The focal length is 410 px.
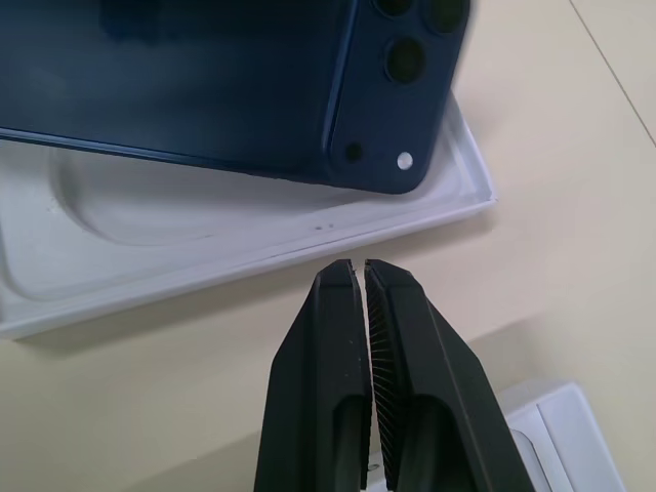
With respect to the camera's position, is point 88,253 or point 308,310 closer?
point 308,310

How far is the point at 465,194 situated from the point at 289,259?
83 mm

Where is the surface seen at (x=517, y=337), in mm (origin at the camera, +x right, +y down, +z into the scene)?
(78, 37, 161)

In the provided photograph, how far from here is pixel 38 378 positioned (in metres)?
0.12

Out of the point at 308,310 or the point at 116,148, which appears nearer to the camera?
the point at 308,310

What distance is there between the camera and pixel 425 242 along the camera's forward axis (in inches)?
6.31

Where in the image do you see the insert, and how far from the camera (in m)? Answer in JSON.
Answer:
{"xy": [206, 219], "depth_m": 0.140}

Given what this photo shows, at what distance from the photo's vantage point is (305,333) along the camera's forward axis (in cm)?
7.0

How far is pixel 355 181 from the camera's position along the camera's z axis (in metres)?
0.15

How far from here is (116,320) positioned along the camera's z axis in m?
0.13

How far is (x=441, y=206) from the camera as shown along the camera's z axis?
0.17 m

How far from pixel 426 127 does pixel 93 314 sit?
5.14 inches

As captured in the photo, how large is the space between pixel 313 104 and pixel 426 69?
0.04m

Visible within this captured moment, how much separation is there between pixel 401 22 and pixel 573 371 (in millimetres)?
149

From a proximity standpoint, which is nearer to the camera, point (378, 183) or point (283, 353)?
point (283, 353)

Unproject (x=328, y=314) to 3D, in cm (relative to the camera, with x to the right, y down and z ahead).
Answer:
(0.1, 1.2, 7.2)

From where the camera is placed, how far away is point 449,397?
0.193ft

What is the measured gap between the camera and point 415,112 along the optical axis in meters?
0.14
